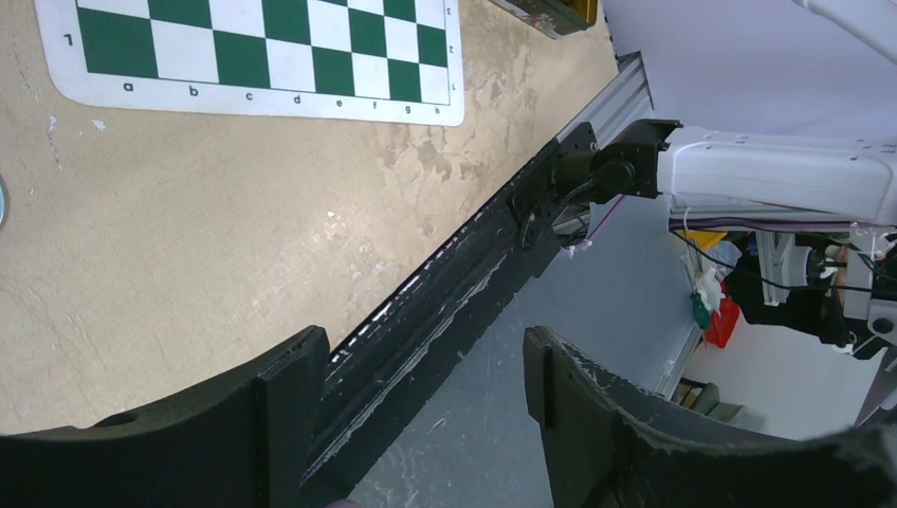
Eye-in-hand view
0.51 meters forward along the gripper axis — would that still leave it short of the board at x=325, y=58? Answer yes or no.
no

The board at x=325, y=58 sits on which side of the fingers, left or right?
left

